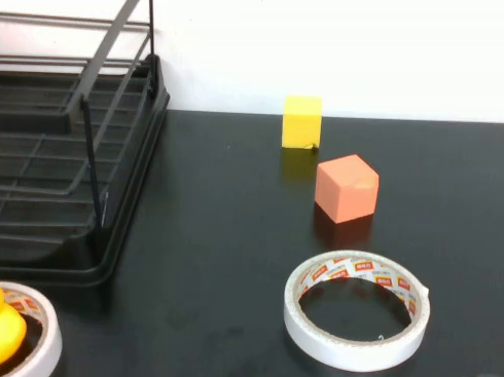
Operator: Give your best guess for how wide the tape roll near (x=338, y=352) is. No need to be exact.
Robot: about 92 mm
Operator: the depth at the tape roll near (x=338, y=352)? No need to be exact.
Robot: about 376 mm
